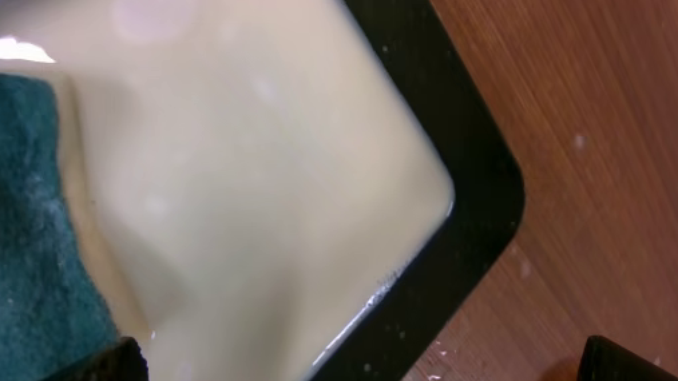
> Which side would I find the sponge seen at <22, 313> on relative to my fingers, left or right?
left
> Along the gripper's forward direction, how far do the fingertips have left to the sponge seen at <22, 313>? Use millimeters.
26
